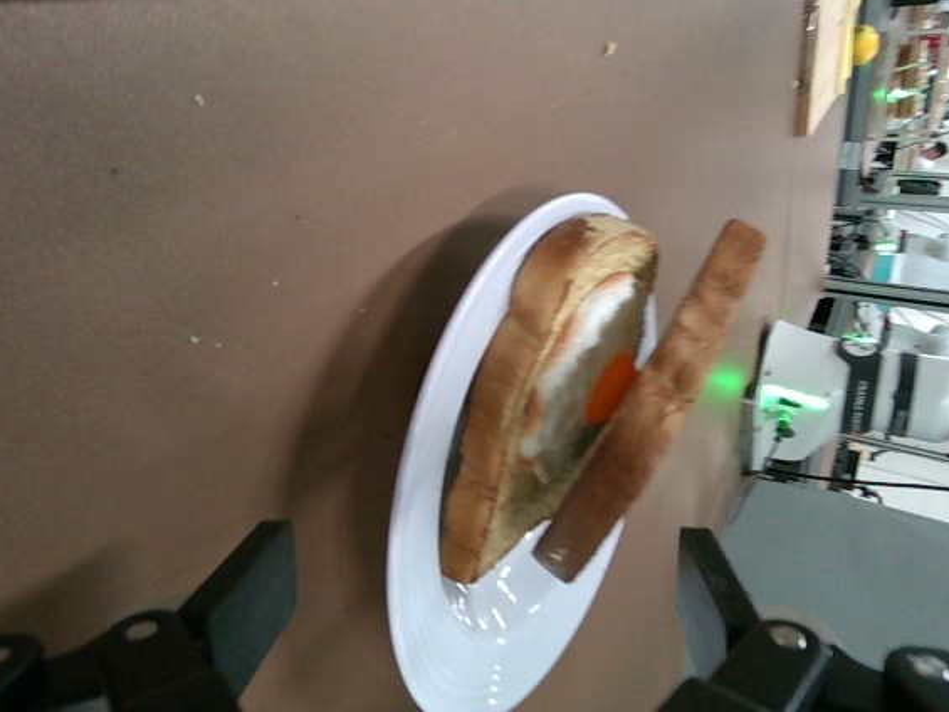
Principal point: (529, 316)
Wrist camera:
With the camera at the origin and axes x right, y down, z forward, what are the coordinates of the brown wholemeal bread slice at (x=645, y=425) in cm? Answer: (3.7, 3.4, 20.5)
